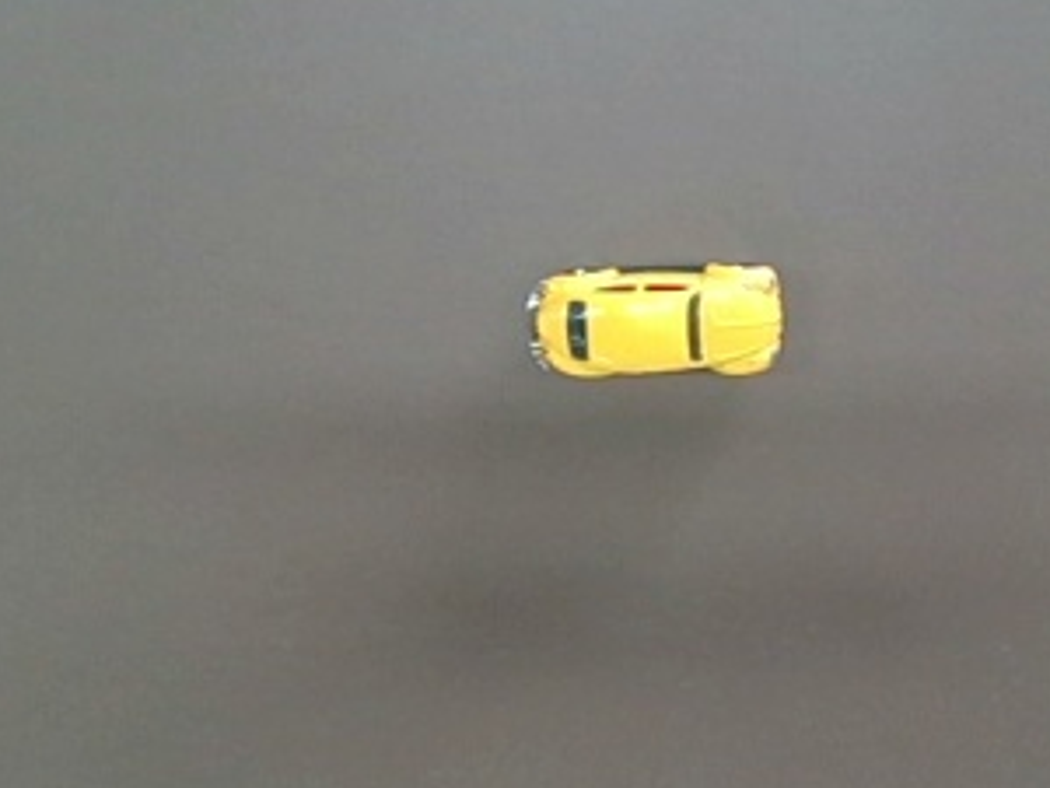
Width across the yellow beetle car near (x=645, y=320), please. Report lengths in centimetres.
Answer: It measures about 4.6 centimetres.
